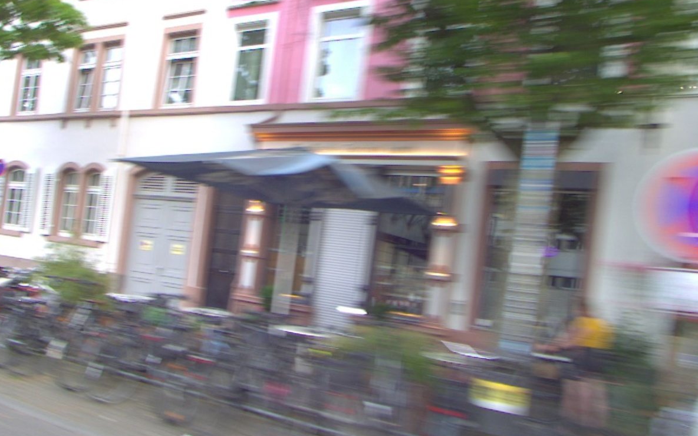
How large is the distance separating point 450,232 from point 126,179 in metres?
8.53

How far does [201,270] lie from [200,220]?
109 cm

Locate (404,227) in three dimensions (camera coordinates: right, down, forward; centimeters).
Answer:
(151, 26, 1632)

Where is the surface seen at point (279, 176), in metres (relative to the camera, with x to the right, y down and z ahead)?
(-0.68, -0.39, 5.72)

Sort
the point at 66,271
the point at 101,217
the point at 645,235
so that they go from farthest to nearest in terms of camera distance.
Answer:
the point at 101,217 > the point at 645,235 > the point at 66,271

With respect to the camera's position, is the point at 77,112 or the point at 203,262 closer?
the point at 203,262

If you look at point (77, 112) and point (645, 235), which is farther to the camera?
point (77, 112)

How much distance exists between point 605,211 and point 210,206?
802cm

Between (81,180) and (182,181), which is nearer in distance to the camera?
(182,181)

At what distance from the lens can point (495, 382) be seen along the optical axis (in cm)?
459

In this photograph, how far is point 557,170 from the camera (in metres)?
5.58

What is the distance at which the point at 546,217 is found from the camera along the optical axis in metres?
5.51

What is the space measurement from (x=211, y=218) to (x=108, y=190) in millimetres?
3321

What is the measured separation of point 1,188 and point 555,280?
13.6m

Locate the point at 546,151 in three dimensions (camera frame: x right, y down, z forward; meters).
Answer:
(1.75, -0.56, 5.43)

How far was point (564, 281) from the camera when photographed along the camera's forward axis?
14446 millimetres

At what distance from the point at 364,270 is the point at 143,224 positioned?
6.37 meters

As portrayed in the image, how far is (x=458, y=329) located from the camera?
10.2m

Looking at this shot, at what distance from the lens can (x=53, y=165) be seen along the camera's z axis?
15775mm

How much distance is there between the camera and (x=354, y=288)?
11.2 meters

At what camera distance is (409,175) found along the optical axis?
1110cm

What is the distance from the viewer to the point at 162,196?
46.2 ft

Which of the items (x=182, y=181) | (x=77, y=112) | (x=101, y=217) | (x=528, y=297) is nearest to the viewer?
(x=528, y=297)
